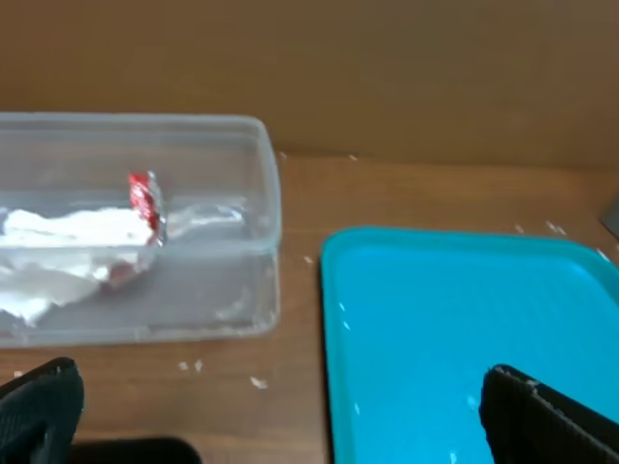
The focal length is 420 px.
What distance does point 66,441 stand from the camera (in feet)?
0.28

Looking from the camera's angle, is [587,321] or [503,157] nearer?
[587,321]

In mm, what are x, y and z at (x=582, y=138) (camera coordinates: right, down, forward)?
(371, -128, 590)

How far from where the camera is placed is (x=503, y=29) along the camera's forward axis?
0.48m

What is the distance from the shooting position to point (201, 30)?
46.7cm

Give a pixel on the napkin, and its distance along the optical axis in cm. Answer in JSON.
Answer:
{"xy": [44, 258], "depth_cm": 27.0}

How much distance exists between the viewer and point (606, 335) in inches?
15.18

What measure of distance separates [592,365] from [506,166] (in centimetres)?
31.9

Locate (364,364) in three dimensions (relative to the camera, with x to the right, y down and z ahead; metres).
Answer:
(0.043, 0.105, 0.334)

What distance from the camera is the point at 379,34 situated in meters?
0.48

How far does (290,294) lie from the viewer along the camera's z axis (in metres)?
0.38

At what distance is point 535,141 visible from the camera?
588mm

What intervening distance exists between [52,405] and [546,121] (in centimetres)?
63.5

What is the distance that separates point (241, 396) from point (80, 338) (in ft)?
0.45

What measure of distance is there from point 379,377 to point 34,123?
14.89 inches

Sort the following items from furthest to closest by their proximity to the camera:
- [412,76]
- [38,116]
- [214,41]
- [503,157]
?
[503,157] → [412,76] → [214,41] → [38,116]

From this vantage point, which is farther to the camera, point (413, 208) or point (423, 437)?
point (413, 208)

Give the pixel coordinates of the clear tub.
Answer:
[255,168]

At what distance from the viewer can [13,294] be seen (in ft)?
1.02
